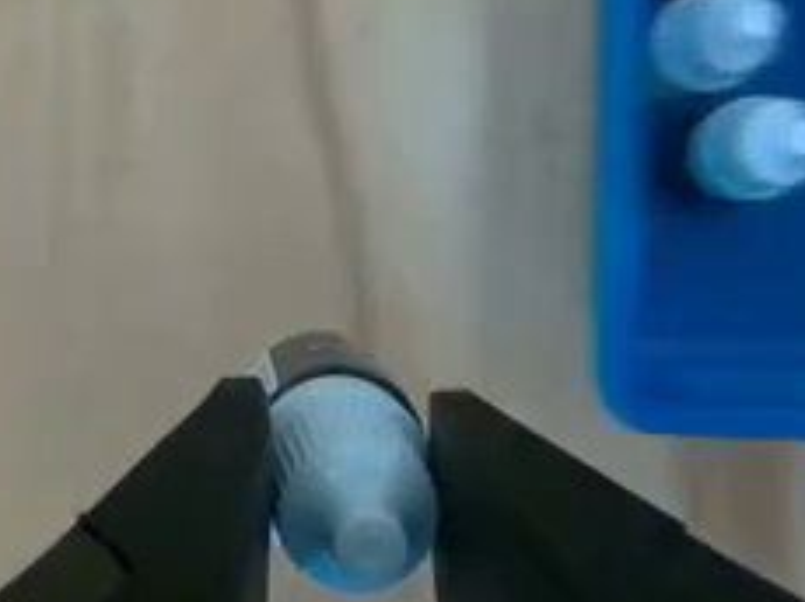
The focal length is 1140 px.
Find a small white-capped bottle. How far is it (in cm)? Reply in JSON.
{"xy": [768, 138], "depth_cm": 18.1}
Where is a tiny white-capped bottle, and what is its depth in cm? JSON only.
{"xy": [719, 29], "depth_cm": 18.2}
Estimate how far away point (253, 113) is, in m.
0.229
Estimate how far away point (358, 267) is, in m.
0.228
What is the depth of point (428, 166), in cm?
22.8
